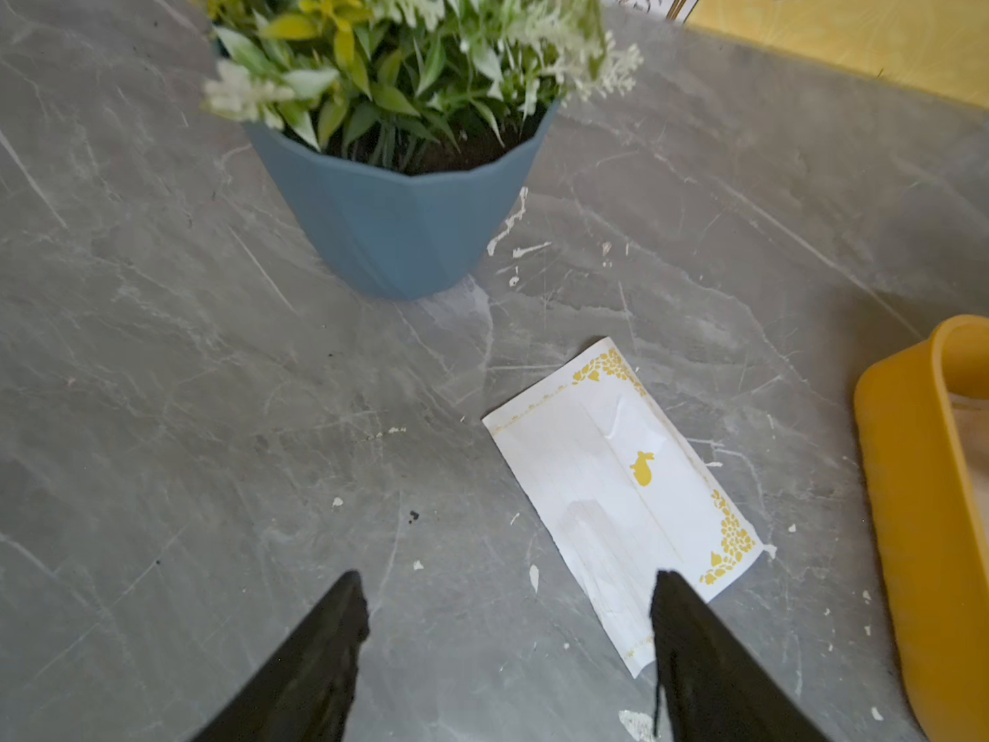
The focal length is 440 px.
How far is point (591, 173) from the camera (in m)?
0.328
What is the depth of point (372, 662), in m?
0.197
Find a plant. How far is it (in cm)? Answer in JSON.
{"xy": [393, 61], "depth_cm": 13.0}
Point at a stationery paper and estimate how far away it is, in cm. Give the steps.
Pixel: (638, 513)
Edges: (558, 547), (696, 455)
Span in pixels = sqrt((696 - 558)^2 + (547 - 455)^2) = 166 px
Real span ≈ 9.7 cm
Distance = focal length * real span / span in pixels = 440 * 9.7 / 166 = 25.7 cm
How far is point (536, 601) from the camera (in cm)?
22.0
